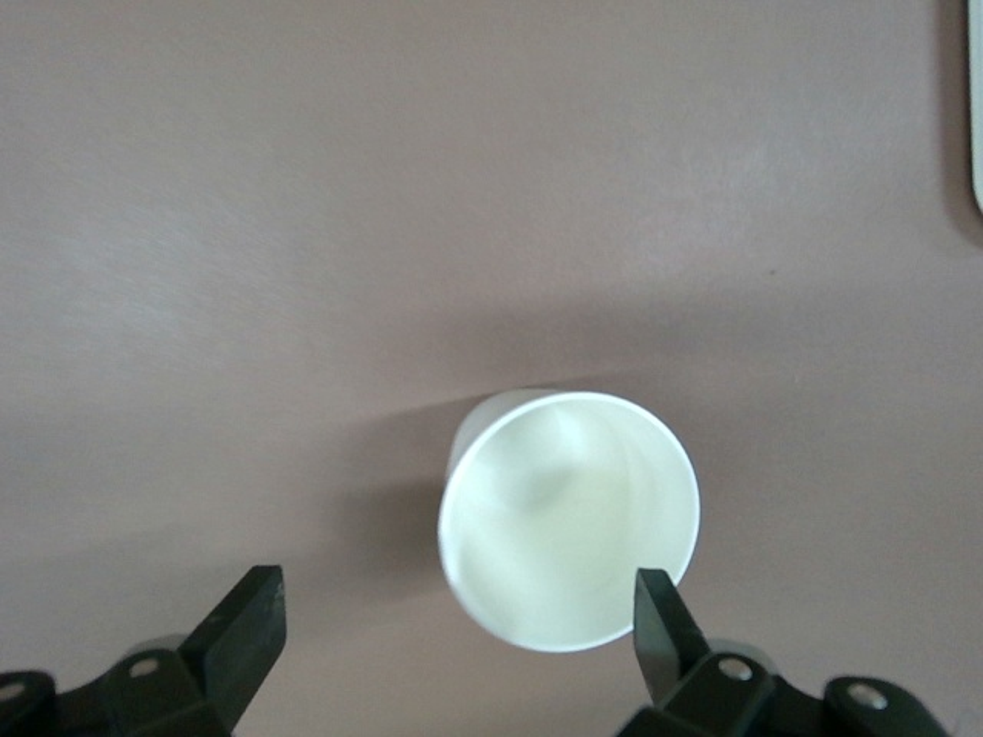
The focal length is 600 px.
Query: Robot: what's my move to the cup in my own frame, on all axes? [inches]
Result: 2 right / 0 up / 3 forward
